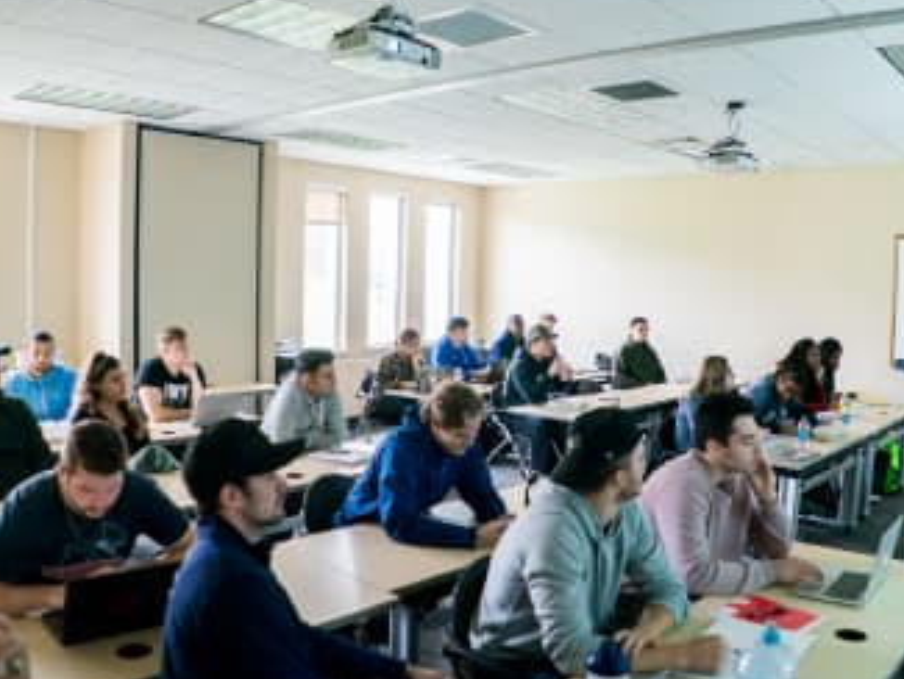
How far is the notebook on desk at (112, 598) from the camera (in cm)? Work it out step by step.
Edges: (44, 618), (169, 591)
Physical span ≈ 33.8 cm
Span in the image = √((169 − 44)² + (618 − 591)²) = 128 px
Focal length ≈ 880 px
Distance = focal length × physical span ÷ span in the image = 880 × 33.8 ÷ 128 = 232.4 cm
